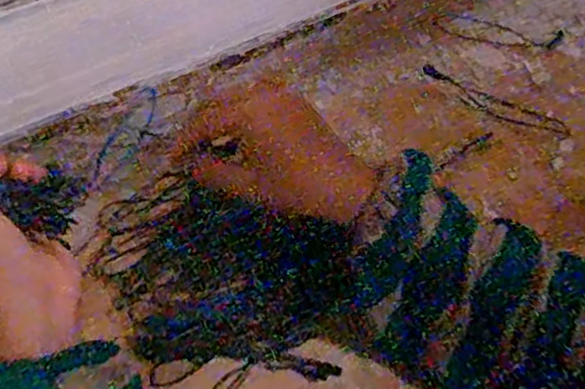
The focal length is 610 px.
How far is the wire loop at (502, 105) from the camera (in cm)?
52.5
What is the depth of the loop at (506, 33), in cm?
57.9
